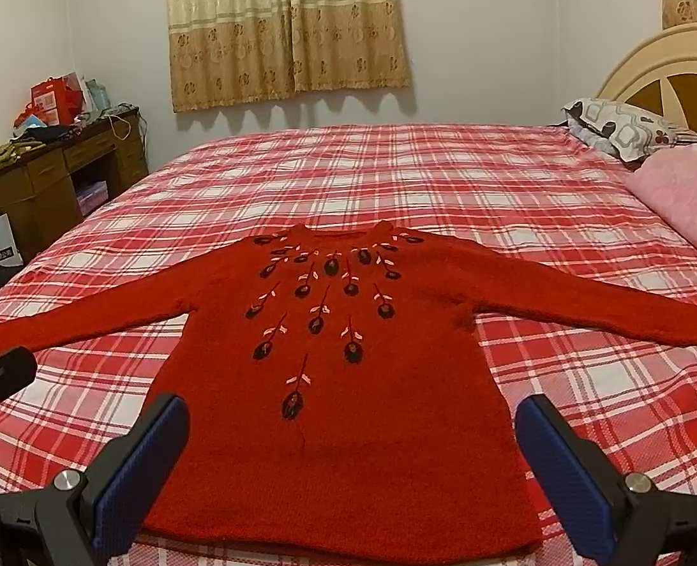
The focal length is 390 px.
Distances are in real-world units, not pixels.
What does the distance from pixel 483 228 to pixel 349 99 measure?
1.907m

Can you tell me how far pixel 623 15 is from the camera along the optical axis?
3.654ft

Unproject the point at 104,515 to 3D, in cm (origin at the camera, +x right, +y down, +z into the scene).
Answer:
(-5.3, 5.0, 6.1)

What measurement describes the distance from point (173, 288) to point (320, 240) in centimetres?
24.5

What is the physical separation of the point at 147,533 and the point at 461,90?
248.6 cm

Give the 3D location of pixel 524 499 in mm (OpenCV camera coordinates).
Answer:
(131, 162, 238)

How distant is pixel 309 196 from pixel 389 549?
2.320ft

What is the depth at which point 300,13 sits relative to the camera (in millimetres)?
1891

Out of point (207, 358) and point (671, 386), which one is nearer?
point (671, 386)

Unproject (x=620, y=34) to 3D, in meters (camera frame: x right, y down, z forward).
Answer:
(1.242, -1.139, 1.186)

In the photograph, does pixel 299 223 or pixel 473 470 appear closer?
pixel 473 470

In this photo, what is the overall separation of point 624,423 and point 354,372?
0.267m

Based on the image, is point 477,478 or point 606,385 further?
point 606,385

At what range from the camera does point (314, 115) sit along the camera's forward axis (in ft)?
7.509

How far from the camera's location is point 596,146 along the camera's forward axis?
102.5cm

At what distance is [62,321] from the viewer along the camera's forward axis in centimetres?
48.5

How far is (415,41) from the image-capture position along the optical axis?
6.537ft

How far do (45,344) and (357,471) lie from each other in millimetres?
476

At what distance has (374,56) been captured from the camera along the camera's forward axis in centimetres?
202.1

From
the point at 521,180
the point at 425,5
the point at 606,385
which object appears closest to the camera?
the point at 606,385

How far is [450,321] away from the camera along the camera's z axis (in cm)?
42.1

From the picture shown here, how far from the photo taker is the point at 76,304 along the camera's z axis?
1.712 ft

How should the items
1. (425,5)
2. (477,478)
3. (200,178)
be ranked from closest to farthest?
(477,478) < (200,178) < (425,5)
